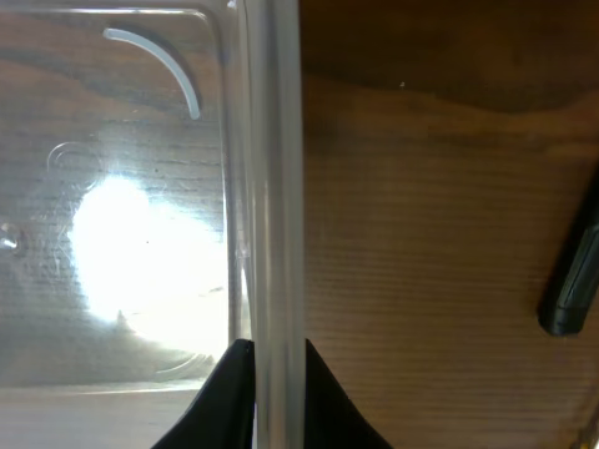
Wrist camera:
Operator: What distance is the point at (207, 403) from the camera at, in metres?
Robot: 0.062 metres
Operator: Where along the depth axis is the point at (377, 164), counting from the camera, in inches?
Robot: 6.1 inches
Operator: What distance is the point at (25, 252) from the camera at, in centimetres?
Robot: 15.0 centimetres
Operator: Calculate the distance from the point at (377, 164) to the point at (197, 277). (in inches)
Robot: 3.3 inches
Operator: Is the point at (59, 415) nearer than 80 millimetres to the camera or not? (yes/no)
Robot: no
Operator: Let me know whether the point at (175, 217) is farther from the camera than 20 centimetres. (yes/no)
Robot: no
